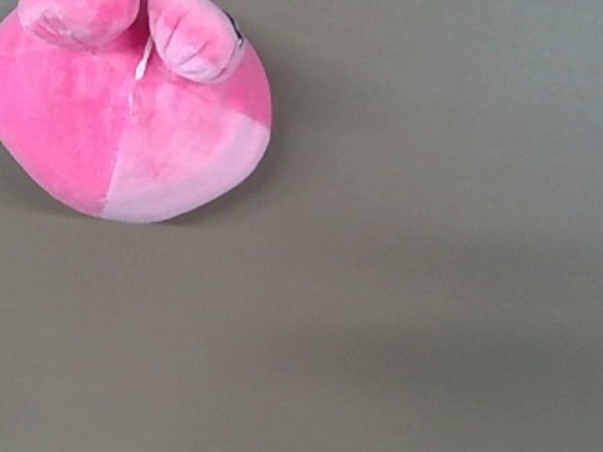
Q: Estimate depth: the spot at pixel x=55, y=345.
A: 54.2 cm
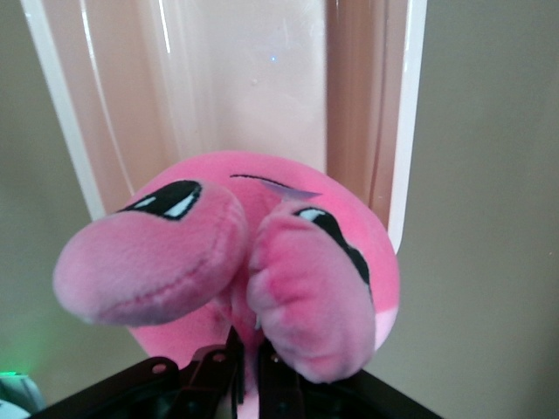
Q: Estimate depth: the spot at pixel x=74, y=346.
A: 49.6 cm
